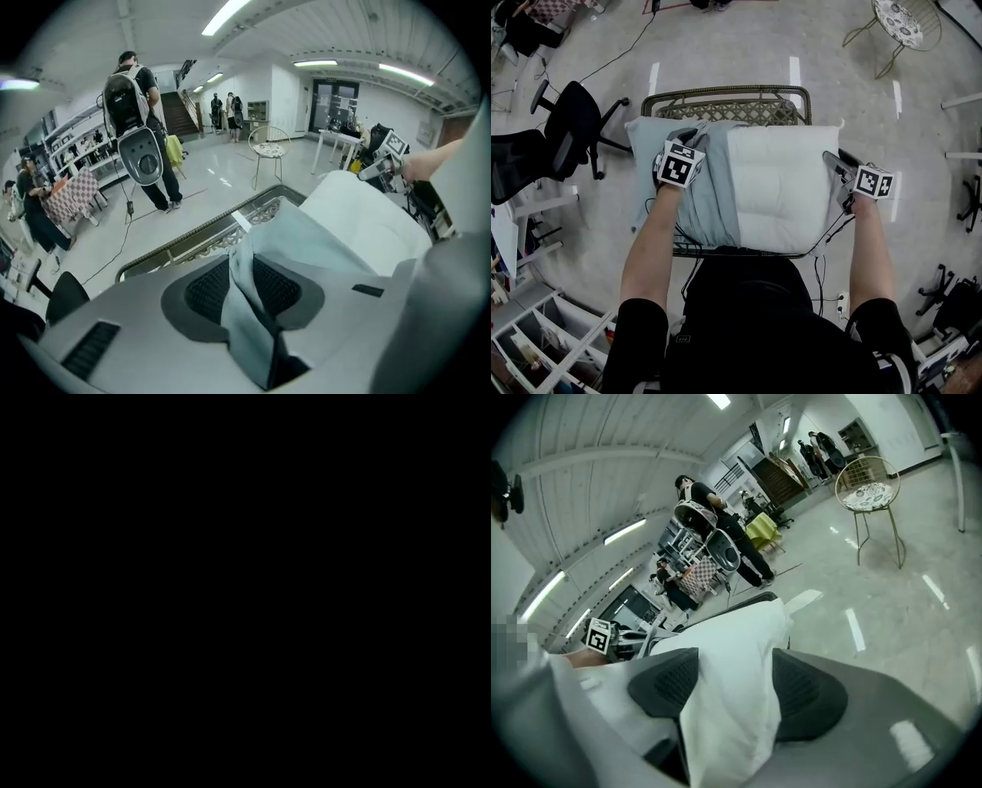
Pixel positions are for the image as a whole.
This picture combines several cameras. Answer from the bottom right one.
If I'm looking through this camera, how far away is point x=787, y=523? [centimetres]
Somewhere near 280.1 centimetres.
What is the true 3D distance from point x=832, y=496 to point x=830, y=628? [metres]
They're about 3.344 metres apart.
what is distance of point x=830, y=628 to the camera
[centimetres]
Somewhere near 70.8 centimetres.
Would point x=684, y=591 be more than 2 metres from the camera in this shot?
Yes.
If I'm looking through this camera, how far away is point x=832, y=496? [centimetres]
Looks like 207.7 centimetres.
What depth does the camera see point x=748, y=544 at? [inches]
Point x=748, y=544 sits about 52.3 inches away.
